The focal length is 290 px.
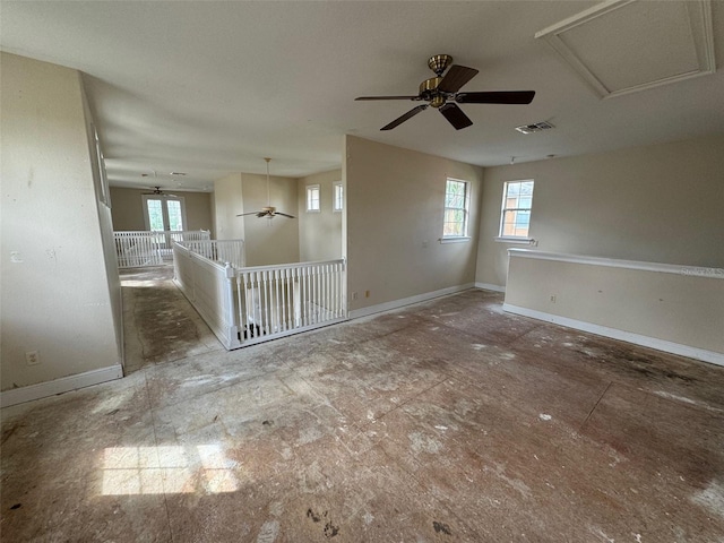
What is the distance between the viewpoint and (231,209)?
320 inches

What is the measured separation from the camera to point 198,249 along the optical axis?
7129 mm

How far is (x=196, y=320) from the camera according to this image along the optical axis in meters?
4.33

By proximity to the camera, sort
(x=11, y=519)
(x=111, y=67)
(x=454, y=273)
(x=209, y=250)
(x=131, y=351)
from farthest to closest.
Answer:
(x=209, y=250) > (x=454, y=273) > (x=131, y=351) > (x=111, y=67) > (x=11, y=519)

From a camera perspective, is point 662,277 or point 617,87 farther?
point 662,277

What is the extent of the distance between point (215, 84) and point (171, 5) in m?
0.98

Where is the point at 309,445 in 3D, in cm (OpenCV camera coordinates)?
(-36, 119, 195)

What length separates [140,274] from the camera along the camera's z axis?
7.74 m

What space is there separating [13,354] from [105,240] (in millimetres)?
1279

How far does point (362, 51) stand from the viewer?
2021 millimetres

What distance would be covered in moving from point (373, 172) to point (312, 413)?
11.3ft

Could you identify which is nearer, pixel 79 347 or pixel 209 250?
pixel 79 347

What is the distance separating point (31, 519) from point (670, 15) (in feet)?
14.7

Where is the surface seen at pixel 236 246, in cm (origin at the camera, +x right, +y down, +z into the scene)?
(-337, -69, 770)

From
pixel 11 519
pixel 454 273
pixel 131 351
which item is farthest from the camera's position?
pixel 454 273

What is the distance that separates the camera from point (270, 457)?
6.04 ft

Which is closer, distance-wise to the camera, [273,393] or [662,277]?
[273,393]

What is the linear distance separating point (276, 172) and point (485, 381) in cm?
680

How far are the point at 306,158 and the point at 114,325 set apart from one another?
13.8ft

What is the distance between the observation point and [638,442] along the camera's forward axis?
2000mm

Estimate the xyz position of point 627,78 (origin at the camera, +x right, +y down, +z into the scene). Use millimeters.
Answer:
(2186, -1589, 2352)

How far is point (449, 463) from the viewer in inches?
71.7

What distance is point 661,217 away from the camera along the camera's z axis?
14.0 ft
